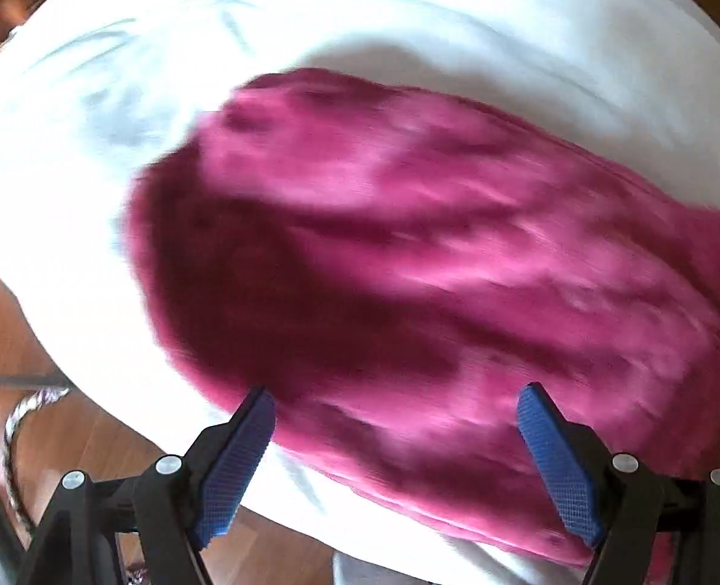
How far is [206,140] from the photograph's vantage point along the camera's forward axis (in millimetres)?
233

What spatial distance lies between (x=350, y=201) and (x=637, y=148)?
0.914ft

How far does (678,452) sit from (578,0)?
447mm

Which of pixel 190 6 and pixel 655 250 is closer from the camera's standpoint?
pixel 655 250

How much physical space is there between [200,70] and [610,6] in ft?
1.437

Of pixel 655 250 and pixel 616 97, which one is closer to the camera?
pixel 655 250

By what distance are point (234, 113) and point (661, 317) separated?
1.052ft

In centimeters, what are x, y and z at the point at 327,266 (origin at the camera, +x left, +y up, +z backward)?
(2.0, 1.6, -22.2)

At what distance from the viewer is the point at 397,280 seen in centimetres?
21.6

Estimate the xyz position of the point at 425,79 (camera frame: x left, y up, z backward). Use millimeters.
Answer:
(-48, 170, -260)

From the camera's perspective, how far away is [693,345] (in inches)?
7.13

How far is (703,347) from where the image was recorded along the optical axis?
0.179 meters

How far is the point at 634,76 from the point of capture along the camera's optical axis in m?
0.257

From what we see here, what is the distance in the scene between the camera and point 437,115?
0.207 m

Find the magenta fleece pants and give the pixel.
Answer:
[450,289]

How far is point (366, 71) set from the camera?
10.26 inches

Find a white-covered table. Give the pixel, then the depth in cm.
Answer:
[341, 30], 26.8 cm

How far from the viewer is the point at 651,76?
254mm
